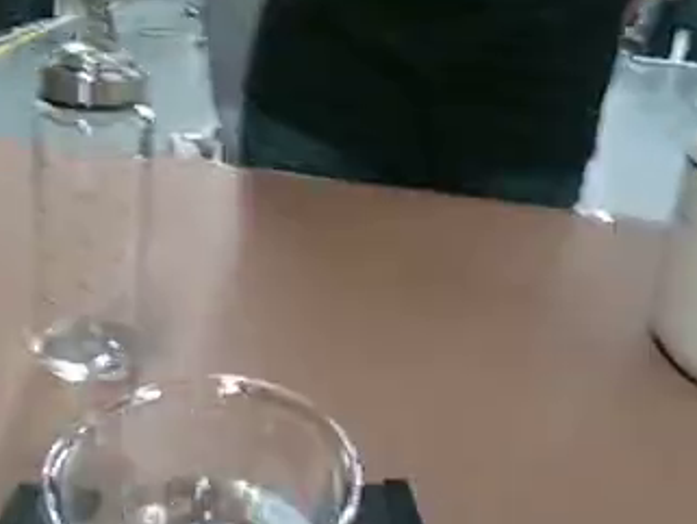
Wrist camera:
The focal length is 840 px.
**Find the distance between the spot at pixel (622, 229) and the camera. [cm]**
77.8 cm.

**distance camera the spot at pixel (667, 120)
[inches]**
187.4 in.

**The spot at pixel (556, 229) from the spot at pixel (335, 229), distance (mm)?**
204 mm.

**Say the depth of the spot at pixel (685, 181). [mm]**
539 mm.

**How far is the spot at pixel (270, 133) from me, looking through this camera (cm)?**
85.3 cm.

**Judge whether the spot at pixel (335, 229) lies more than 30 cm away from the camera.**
Yes.

